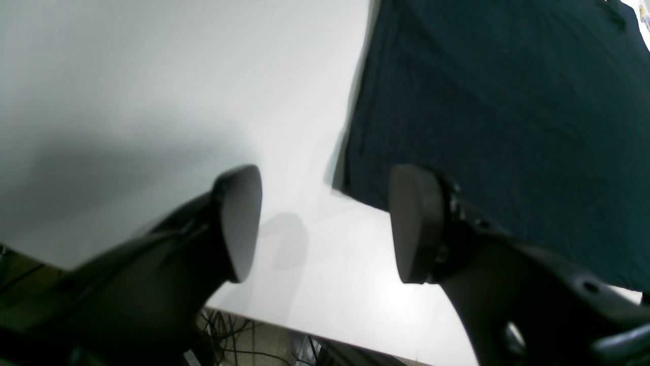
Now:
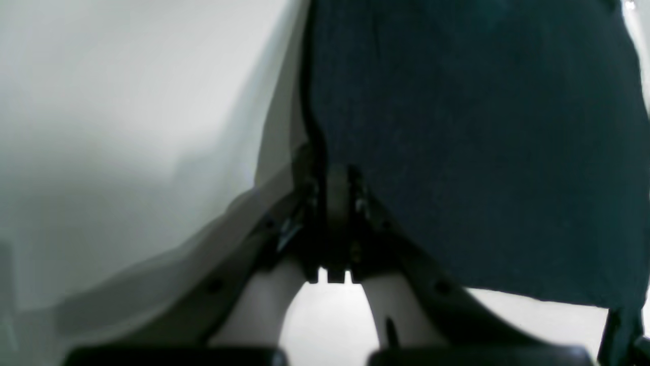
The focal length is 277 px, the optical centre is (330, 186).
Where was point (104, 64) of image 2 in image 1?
[255, 127]
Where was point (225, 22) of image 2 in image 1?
[313, 99]
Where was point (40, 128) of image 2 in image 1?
[228, 161]
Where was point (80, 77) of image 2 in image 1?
[245, 134]
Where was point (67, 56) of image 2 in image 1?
[239, 124]
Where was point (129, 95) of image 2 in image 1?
[267, 142]
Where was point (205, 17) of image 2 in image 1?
[303, 97]
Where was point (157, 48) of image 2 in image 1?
[279, 117]
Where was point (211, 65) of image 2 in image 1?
[306, 124]
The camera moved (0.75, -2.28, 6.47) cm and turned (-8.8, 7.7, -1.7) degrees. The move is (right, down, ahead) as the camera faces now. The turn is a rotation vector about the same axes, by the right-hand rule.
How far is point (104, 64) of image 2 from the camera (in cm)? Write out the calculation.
Same point in image 1: (255, 127)
Lens distortion: small
Without the rotation = (255, 127) rotated by (8.8, -7.7, 1.7) degrees = (211, 73)
Parallax in x = 211 - 104 = 107 px
Pixels from centre = 211 - 330 = -119 px
Depth = (focal length * move right - pixels from centre * move ahead) / parallax = (277 * 0.75 - (-119) * 6.47) / 107 = (207.75 - (-769.93)) / 107 = 977.68 / 107 = 9.1 cm
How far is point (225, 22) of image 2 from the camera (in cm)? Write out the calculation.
Same point in image 1: (313, 99)
Lens distortion: small
Without the rotation = (313, 99) rotated by (8.8, -7.7, 1.7) degrees = (276, 46)
Parallax in x = 276 - 225 = 51 px
Pixels from centre = 276 - 330 = -54 px
Depth = (focal length * move right - pixels from centre * move ahead) / parallax = (277 * 0.75 - (-54) * 6.47) / 51 = (207.75 - (-349.38)) / 51 = 557.13 / 51 = 10.9 cm
